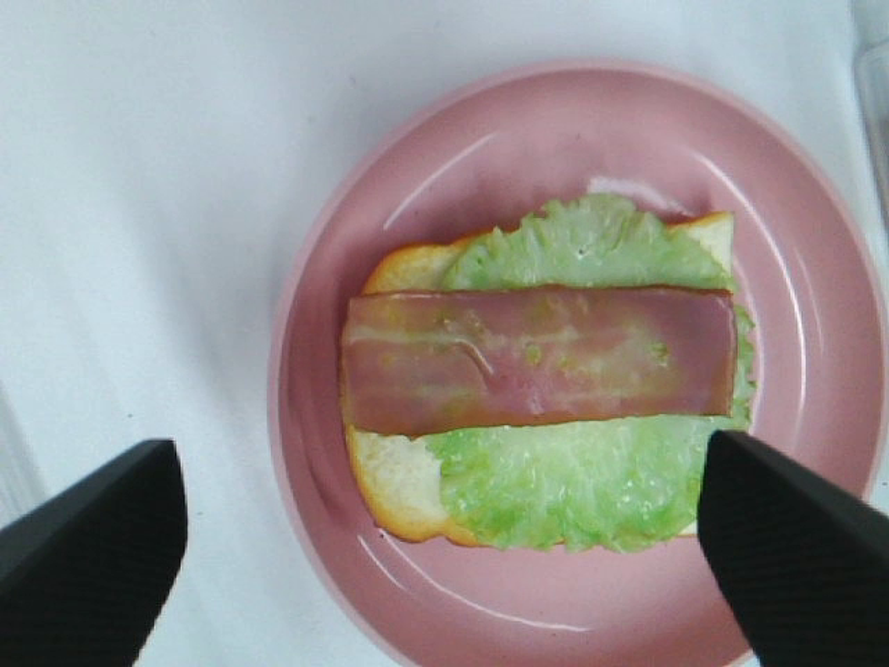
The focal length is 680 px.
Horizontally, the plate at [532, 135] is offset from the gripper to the right.
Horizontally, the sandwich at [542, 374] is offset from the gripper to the right.
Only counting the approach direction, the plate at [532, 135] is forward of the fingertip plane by 12.9cm.
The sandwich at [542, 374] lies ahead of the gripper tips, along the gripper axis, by 9.0cm.
